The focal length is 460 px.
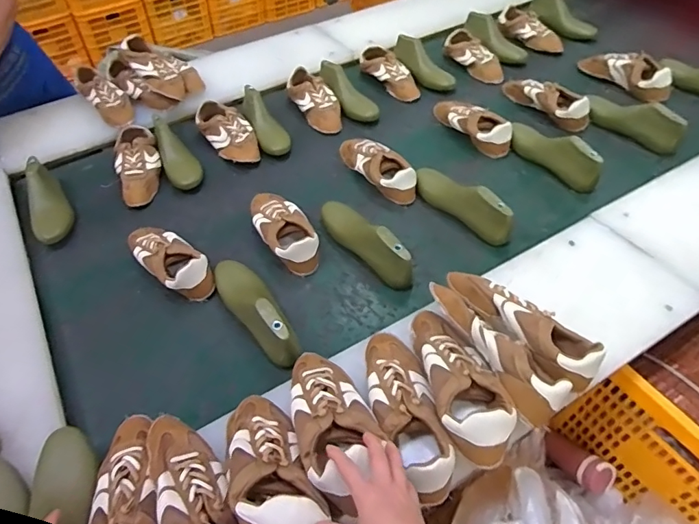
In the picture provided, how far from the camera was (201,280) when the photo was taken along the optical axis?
0.83m

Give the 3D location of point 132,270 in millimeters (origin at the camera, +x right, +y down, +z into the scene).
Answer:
(-432, 17, 881)

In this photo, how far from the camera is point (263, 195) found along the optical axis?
1.02 metres

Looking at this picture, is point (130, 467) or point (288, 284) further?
point (288, 284)

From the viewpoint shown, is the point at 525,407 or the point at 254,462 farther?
the point at 525,407

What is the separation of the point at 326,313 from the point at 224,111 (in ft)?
2.08

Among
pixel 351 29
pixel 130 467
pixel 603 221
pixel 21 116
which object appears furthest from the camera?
pixel 351 29

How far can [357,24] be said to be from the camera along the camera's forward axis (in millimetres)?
1580

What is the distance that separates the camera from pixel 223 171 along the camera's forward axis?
110.7 centimetres

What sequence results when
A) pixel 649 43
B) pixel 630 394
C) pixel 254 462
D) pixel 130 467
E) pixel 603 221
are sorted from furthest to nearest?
pixel 649 43, pixel 603 221, pixel 630 394, pixel 130 467, pixel 254 462

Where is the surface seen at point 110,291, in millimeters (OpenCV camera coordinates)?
(-472, 59, 870)

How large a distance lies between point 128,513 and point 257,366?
298mm

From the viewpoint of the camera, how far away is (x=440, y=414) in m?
0.62

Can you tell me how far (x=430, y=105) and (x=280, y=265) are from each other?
70.2 cm

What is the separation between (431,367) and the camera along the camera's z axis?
2.179ft

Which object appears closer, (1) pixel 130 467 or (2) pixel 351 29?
(1) pixel 130 467

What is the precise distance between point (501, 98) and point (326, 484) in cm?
120.0

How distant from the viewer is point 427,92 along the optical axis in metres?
1.34

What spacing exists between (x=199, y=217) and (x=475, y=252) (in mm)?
598

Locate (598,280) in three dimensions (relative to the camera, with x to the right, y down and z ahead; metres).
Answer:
(0.446, 0.033, 0.879)

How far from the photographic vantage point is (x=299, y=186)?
1068mm

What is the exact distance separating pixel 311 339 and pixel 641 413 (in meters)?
0.60

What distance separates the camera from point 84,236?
0.96 m
